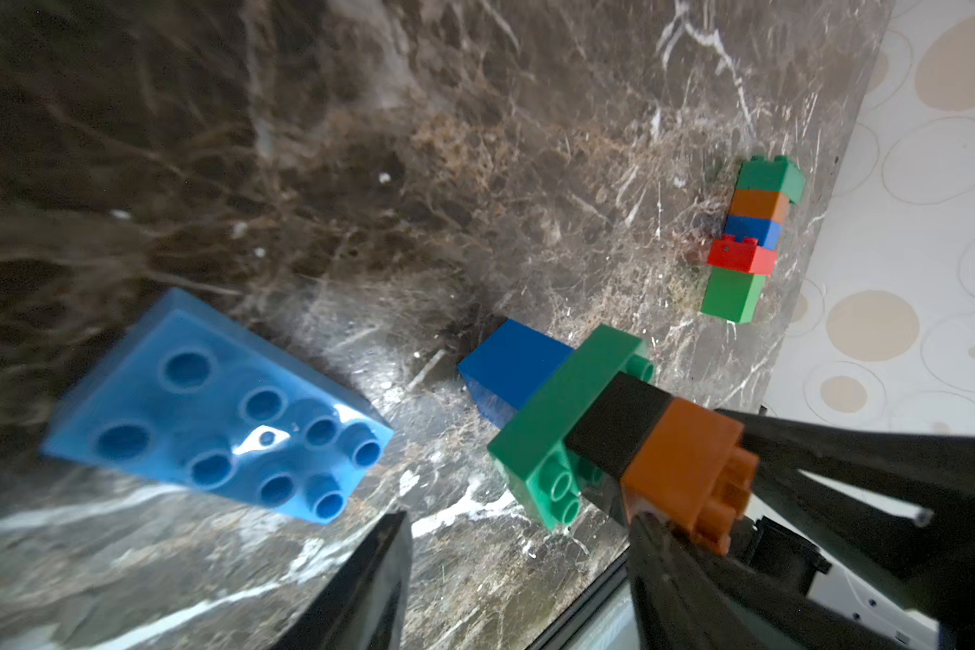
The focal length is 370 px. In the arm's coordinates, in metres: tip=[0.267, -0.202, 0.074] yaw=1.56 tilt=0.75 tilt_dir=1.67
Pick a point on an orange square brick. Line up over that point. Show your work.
Orange square brick: at (690, 473)
Going straight down, the gripper lands at: (400, 416)
Offset right in the image ≈ 0.035 m
Offset up in the image ≈ 0.014 m, after correcting for the viewing angle (in raw pixels, the point is below the landing spot)
Image right, in the arm's axes = (cos(yaw), sin(yaw)) = (cos(1.56), sin(1.56)) = (0.011, 1.000)
Image up, in the arm's axes = (-sin(yaw), cos(yaw)) = (-1.000, 0.011)
Move = offset right * image right + offset up * image up = 0.035 * (0.011, 1.000) + 0.014 * (-1.000, 0.011) = (-0.014, 0.035) m
Goal = tip + move = (0.267, -0.202) + (-0.014, 0.035) = (0.253, -0.167) m
Length of the move = sqrt((-0.014)^2 + 0.035^2) = 0.038 m
Lined up before the move (within 0.02 m)? 0.038 >= 0.02, so no
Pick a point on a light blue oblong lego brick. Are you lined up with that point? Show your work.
Light blue oblong lego brick: at (197, 408)
Going straight down, the gripper lands at: (400, 416)
Offset right in the image ≈ -0.052 m
Offset up in the image ≈ 0.036 m
Image right, in the arm's axes = (cos(yaw), sin(yaw)) = (cos(1.56), sin(1.56)) = (0.011, 1.000)
Image up, in the arm's axes = (-sin(yaw), cos(yaw)) = (-1.000, 0.011)
Move = offset right * image right + offset up * image up = -0.052 * (0.011, 1.000) + 0.036 * (-1.000, 0.011) = (-0.037, -0.052) m
Goal = tip + move = (0.267, -0.202) + (-0.037, -0.052) = (0.230, -0.254) m
Length of the move = sqrt((-0.037)^2 + (-0.052)^2) = 0.064 m
Lined up (within 0.02 m)? 0.064 >= 0.02, so no
